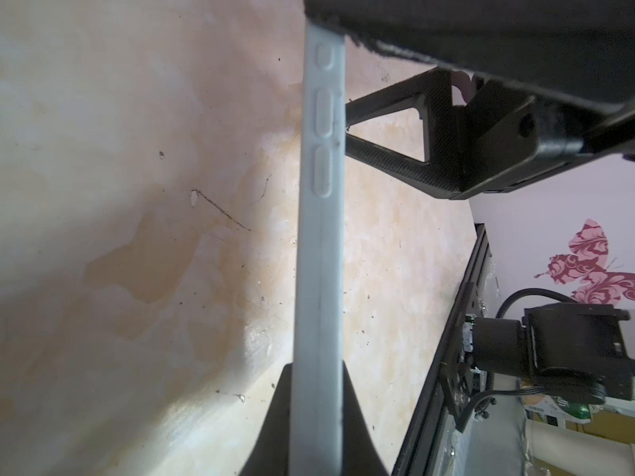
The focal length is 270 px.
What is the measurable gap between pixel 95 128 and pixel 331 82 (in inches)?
3.58

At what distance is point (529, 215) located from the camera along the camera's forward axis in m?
0.553

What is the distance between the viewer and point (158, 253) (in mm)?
107

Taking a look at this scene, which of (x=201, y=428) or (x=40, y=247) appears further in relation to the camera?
(x=201, y=428)

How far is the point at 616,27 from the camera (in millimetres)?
48

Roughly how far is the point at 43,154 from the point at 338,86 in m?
0.097

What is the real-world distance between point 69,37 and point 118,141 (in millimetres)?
36

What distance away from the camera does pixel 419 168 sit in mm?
136

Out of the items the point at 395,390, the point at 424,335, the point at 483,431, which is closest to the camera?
the point at 395,390

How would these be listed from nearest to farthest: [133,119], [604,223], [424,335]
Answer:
1. [133,119]
2. [424,335]
3. [604,223]

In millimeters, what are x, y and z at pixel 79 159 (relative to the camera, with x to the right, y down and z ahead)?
(-84, -26, 90)

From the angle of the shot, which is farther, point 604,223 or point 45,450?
point 604,223

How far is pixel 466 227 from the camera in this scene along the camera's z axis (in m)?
0.492

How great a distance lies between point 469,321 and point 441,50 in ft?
1.255

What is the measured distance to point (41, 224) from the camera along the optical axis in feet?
0.268

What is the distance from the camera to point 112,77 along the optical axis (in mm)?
100

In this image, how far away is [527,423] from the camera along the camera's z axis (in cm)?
64.4

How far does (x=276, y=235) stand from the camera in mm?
155

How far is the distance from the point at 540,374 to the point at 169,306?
37.6 cm

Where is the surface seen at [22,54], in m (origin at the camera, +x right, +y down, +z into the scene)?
(-0.097, -0.056, 0.081)

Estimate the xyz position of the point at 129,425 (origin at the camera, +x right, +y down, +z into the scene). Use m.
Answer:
(-0.067, 0.062, 0.095)

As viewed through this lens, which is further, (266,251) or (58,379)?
(266,251)

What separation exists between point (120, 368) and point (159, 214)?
55mm
